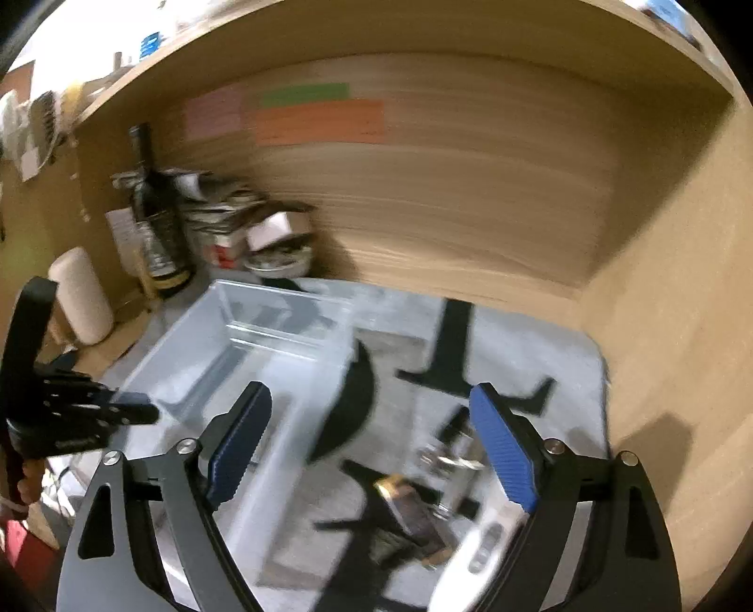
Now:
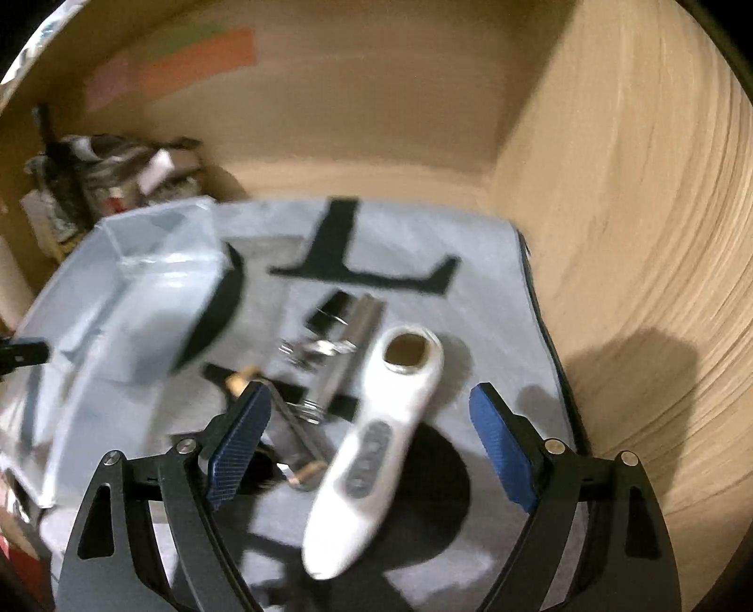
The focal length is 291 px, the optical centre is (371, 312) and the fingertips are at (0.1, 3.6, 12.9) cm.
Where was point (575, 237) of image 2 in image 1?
[651, 383]
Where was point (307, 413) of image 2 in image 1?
[441, 513]
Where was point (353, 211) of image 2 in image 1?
[468, 319]
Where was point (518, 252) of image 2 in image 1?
[601, 378]
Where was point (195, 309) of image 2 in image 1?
[326, 400]
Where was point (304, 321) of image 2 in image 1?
[434, 432]
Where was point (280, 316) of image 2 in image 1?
[411, 423]
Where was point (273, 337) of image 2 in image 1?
[407, 443]
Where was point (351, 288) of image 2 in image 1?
[471, 404]
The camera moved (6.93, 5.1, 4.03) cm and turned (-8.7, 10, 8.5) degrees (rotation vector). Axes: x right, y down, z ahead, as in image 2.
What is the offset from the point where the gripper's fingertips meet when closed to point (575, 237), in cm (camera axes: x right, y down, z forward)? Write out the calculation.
In image 1: (651, 383)
Lens distortion: too large to triangulate
Depth ≈ 15.5 cm
Right of the camera ≈ 13.7 cm
Down from the camera ≈ -5.0 cm
From the fingertips = (right, down, depth) - fingertips = (13.7, -5.0, 15.5) - (0.1, 3.6, 12.9) = (13.6, -8.6, 2.6) cm
Between the fingers? no
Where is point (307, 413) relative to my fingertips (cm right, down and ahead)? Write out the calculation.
In image 1: (441, 513)
Lens distortion: too large to triangulate
Depth ≈ 14.9 cm
Right of the camera ≈ -3.5 cm
Down from the camera ≈ 5.5 cm
From the fingertips = (right, down, depth) - fingertips = (-3.5, 5.5, 14.9) - (0.1, 3.6, 12.9) = (-3.6, 1.9, 2.0) cm
Between the fingers? no
